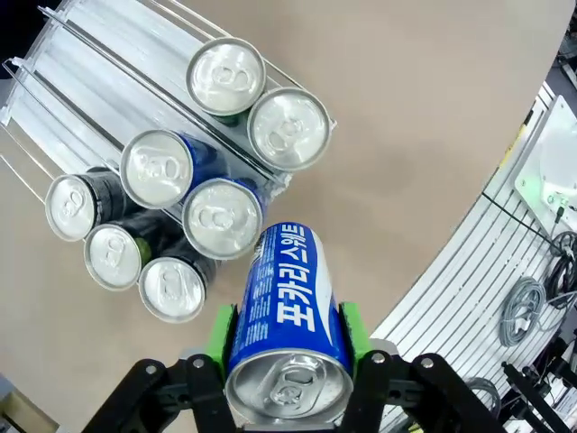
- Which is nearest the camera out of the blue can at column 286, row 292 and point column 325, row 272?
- the blue can at column 286, row 292
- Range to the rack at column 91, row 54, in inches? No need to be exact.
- approximately 12 in
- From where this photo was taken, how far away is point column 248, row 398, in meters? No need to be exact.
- approximately 0.11 m
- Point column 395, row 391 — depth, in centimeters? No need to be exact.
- approximately 10 cm
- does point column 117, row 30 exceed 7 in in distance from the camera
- yes
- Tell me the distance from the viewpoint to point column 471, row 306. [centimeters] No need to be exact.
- approximately 53 cm
